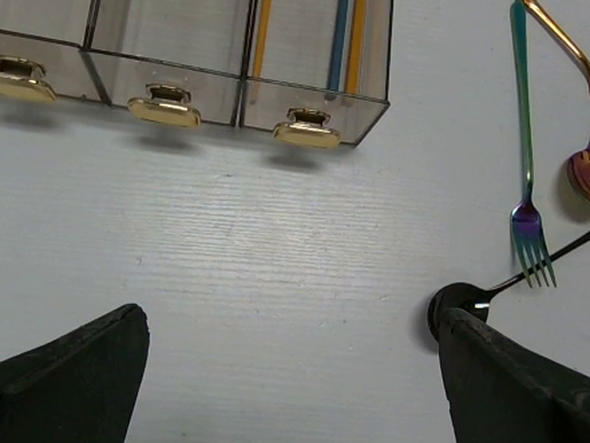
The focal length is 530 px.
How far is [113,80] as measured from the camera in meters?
0.29

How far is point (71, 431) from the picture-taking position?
0.10 m

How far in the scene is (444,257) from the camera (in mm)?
341

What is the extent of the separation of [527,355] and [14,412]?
0.306ft

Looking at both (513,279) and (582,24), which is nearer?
(513,279)

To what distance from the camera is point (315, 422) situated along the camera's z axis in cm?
30.7

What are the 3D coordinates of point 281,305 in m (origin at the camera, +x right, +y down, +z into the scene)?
(-0.008, 0.052, 0.319)

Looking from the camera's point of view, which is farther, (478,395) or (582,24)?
(582,24)

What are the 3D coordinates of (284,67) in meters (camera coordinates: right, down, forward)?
(-0.007, -0.100, 0.352)

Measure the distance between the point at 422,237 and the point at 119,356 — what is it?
24.9 cm

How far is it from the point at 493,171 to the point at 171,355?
0.24m

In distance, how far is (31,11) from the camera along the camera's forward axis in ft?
1.09

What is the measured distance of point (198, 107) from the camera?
1.029 feet

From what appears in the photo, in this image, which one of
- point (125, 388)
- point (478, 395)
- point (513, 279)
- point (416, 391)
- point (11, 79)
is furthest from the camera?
point (513, 279)

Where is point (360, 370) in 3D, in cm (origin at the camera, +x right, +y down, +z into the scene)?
(4.1, 9.2, 31.8)

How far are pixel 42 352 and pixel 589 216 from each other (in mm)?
368

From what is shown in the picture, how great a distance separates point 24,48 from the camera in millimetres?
272

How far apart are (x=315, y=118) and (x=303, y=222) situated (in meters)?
0.07

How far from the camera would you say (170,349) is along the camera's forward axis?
0.30 m

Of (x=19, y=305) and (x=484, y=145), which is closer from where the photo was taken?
(x=19, y=305)

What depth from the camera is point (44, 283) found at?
0.30m

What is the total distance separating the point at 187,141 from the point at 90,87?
0.06 m

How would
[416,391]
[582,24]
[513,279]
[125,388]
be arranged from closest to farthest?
1. [125,388]
2. [416,391]
3. [513,279]
4. [582,24]
